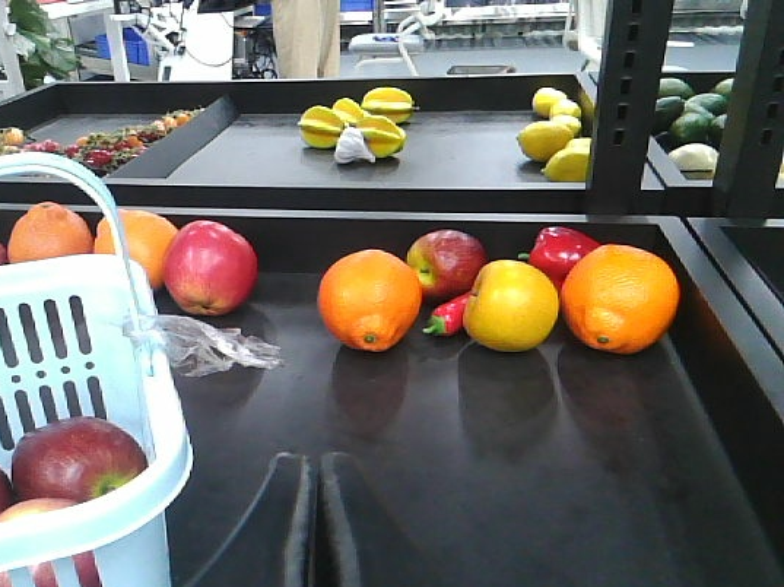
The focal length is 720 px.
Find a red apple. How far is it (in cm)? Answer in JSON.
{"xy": [448, 256], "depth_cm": 72.0}
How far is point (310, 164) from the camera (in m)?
1.234
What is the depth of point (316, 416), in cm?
59.1
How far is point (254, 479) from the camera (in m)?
0.524
